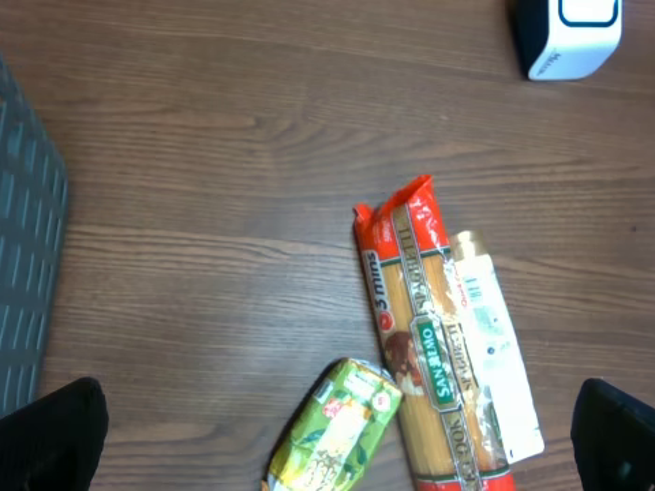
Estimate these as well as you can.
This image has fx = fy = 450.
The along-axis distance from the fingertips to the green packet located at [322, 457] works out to 17 cm.
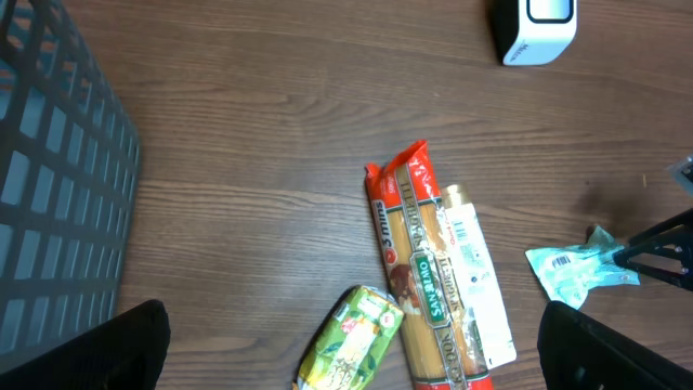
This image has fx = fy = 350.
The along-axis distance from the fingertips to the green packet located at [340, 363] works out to 17 cm.
